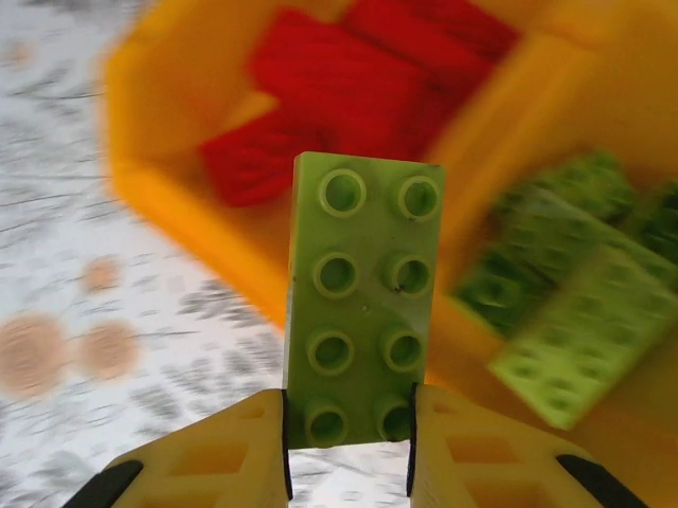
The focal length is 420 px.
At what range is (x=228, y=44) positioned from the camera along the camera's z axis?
0.538 ft

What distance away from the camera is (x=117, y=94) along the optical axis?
14.7cm

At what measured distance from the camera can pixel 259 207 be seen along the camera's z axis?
196 millimetres

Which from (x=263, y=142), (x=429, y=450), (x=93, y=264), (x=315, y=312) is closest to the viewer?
(x=429, y=450)

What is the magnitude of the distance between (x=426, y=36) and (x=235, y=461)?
165 millimetres

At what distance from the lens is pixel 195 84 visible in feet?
0.547

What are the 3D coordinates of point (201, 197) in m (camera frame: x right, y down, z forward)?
(-0.059, -0.024, 0.173)

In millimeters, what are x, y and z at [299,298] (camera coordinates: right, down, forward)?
(-9, 9, 84)

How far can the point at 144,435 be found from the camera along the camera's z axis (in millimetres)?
200

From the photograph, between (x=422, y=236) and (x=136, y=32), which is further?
(x=136, y=32)

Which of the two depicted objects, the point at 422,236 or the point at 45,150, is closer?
the point at 422,236

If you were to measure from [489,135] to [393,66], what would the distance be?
48 mm

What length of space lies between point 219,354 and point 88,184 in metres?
0.113

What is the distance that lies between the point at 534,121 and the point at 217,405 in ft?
0.606

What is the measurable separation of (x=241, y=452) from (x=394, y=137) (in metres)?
0.127

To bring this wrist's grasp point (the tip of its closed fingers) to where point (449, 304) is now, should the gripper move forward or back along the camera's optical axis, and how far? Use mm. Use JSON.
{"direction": "forward", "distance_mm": 82}

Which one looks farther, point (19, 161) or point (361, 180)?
point (19, 161)

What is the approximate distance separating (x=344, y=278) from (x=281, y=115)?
0.415ft

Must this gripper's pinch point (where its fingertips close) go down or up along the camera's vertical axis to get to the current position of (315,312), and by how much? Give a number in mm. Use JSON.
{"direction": "up", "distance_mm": 24}

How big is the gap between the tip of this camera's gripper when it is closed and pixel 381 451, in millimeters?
120

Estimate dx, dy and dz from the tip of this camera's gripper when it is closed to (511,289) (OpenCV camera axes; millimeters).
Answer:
(68, -21, 76)

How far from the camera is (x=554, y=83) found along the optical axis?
140mm

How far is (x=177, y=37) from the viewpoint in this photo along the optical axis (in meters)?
0.148

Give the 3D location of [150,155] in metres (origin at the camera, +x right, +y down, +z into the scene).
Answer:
(-0.079, -0.041, 0.170)

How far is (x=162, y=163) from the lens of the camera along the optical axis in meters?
0.175

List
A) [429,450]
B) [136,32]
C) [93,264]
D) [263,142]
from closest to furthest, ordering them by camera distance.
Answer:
[429,450] → [136,32] → [263,142] → [93,264]

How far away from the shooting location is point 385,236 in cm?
8.6
